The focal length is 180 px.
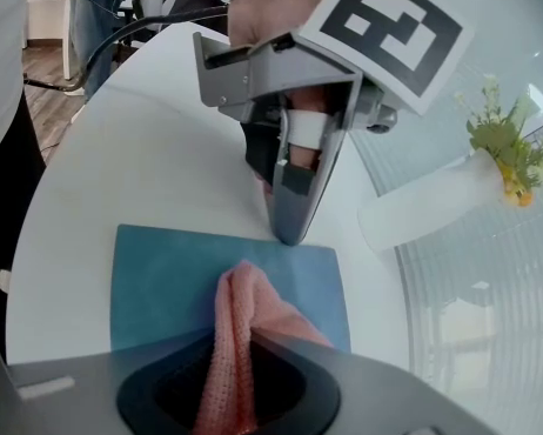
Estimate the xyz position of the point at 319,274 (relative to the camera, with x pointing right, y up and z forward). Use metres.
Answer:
(0.054, -0.061, 0.191)

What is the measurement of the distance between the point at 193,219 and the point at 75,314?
4.03 inches

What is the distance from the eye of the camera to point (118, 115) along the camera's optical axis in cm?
12.0

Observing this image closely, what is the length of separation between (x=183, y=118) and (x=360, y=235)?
33.6 cm

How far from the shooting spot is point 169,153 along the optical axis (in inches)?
5.46

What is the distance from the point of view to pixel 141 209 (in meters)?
0.104

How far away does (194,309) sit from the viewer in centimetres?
9.5

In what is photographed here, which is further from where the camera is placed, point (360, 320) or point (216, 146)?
point (360, 320)

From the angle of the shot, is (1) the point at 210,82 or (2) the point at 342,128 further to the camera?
(1) the point at 210,82

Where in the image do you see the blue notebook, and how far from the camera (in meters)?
(173, 285), 0.093 meters

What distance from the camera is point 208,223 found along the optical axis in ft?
0.440

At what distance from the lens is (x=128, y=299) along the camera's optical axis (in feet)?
0.240

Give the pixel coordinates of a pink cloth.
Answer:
(229, 350)

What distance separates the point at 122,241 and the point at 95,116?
130mm

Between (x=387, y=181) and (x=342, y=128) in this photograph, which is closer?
(x=342, y=128)

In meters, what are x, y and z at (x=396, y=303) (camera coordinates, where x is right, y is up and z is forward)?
(0.309, -0.192, 0.365)

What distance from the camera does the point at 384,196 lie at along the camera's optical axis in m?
0.323

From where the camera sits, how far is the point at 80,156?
0.086m

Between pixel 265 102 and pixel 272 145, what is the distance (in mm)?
43
